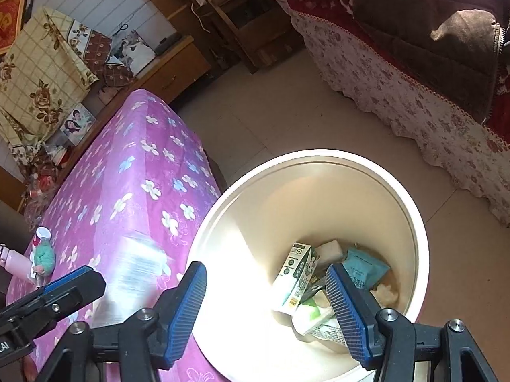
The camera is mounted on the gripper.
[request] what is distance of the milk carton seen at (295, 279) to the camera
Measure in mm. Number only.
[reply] 384
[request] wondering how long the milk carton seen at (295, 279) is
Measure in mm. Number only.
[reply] 123
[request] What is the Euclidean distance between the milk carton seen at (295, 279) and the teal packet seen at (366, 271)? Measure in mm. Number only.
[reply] 123
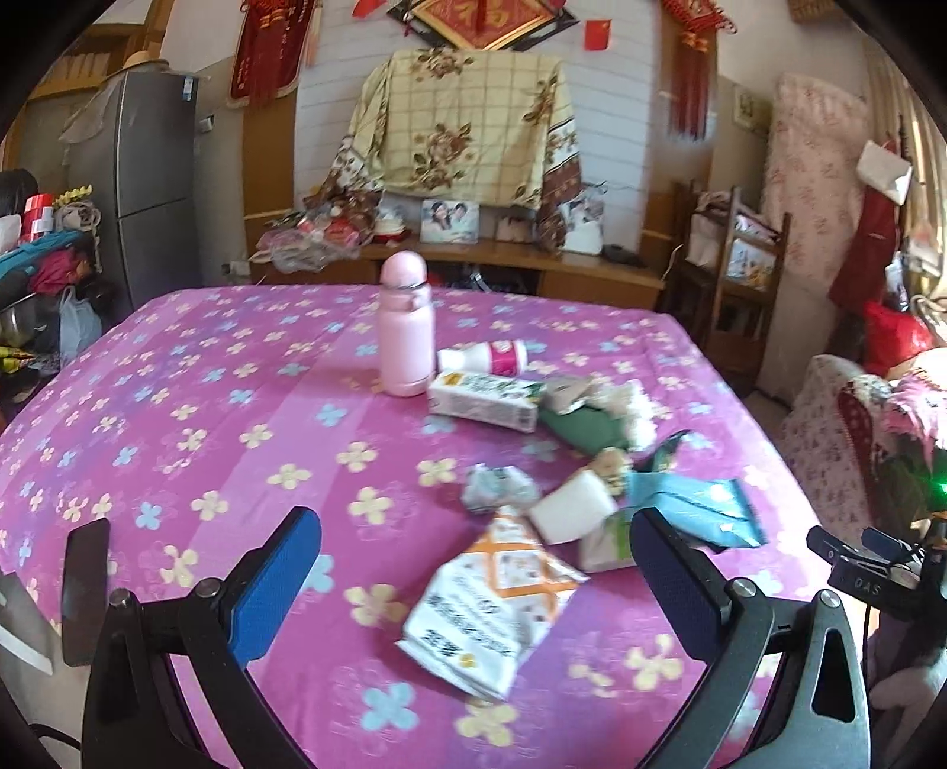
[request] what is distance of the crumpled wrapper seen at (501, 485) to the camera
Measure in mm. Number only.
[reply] 296
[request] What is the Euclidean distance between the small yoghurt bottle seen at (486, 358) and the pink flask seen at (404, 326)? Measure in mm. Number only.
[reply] 118
